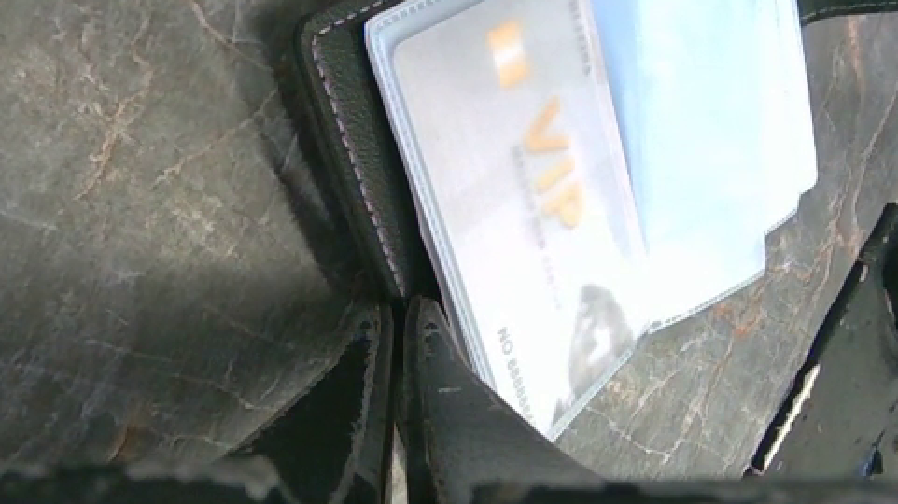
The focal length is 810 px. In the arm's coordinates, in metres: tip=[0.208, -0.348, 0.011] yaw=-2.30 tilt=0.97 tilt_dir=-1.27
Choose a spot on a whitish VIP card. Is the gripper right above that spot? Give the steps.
Whitish VIP card: at (519, 176)
Spot straight below the gripper: (380, 312)
Error right in the picture ~ 0.028 m
Error up in the picture ~ 0.025 m
Picture right, in the arm's axes = (cos(yaw), sin(yaw)) = (cos(-2.30), sin(-2.30)) = (-0.666, -0.746)
Picture up, in the arm's axes = (-sin(yaw), cos(yaw)) = (0.746, -0.666)
Move = error right * picture right + error up * picture up = 0.028 * (-0.666, -0.746) + 0.025 * (0.746, -0.666) = (0.000, -0.038) m
Goal = tip + move = (0.208, -0.348) + (0.000, -0.038) = (0.208, -0.386) m
Distance to move = sqrt(0.000**2 + (-0.038)**2) = 0.038 m
Lined up (within 0.02 m)? 0.038 >= 0.02, so no
